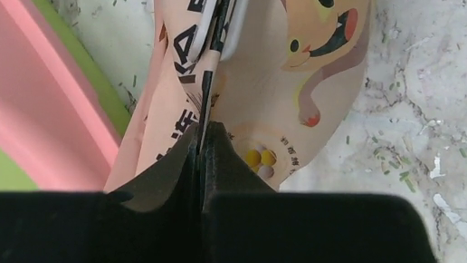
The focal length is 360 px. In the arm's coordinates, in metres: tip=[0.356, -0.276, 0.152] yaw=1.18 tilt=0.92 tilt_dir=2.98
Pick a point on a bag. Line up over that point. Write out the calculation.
Bag: pixel (286, 90)
Where the gripper would land: (261, 111)
Offset right in the image ≈ 0.032 m
Offset up in the image ≈ 0.016 m
Image right, in the arm's axes = (cos(yaw), sin(yaw)) = (cos(1.18), sin(1.18)) = (0.381, 0.925)
Image up, in the arm's axes = (-sin(yaw), cos(yaw)) = (-0.925, 0.381)
Move = offset right × image right + offset up × image up = 0.032 × (0.381, 0.925) + 0.016 × (-0.925, 0.381) = (-0.003, 0.036) m
New position = tip + move = (0.356, -0.276) + (-0.003, 0.036) = (0.353, -0.240) m
Distance to move = √((-0.003)² + 0.036²) = 0.036 m
Lined up already (within 0.02 m)? 0.036 ≥ 0.02, so no
